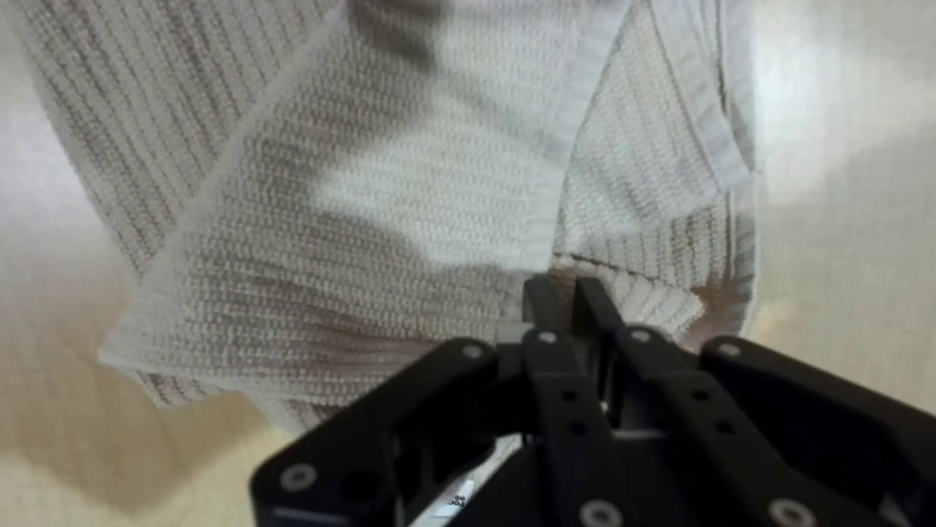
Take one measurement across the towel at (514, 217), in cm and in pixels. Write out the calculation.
Actual size ≈ 23.0 cm
Opposite edges: (99, 217), (755, 217)
Apparent size = 755 - 99 = 656 px
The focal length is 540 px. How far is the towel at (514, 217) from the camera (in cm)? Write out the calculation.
Depth = focal length * actual size / apparent size = 540 * 23.0 / 656 = 18.9 cm
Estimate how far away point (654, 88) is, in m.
0.176
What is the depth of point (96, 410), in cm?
21.4
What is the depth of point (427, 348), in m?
0.192
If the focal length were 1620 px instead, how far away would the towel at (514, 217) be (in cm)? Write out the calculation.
Depth = focal length * actual size / apparent size = 1620 * 23.0 / 656 = 56.8 cm
